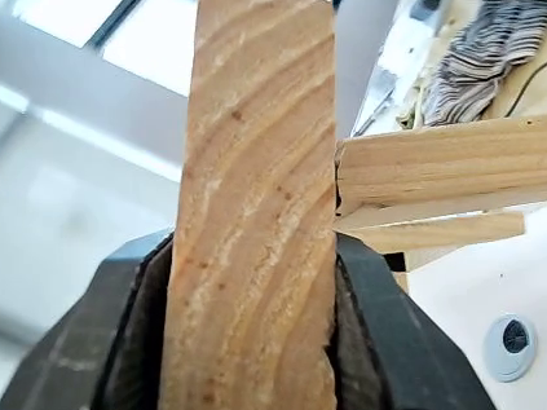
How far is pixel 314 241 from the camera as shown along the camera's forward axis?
7.4 cm

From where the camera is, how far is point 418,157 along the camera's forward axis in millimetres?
120

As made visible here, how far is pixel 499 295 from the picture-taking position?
1.322 ft

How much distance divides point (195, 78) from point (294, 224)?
38 mm

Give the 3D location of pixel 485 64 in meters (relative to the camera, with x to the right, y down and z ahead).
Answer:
(0.314, -0.209, 0.632)

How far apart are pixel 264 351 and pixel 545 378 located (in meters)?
0.35

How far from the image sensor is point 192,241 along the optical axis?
7.0cm

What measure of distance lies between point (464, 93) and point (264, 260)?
0.67 m

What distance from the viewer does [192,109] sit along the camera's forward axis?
81 millimetres

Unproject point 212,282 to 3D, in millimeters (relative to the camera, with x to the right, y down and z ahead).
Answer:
(-11, 14, 67)

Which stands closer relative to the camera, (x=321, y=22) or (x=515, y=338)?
(x=321, y=22)

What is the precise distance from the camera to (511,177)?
127 mm

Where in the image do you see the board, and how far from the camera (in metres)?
(255,226), 0.073 metres

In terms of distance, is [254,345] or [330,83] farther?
[330,83]

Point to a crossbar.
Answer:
(475, 167)

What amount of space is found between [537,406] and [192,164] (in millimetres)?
358

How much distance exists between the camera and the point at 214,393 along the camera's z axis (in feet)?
0.20

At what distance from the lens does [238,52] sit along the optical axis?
0.288 feet

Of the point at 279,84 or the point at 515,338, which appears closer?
the point at 279,84
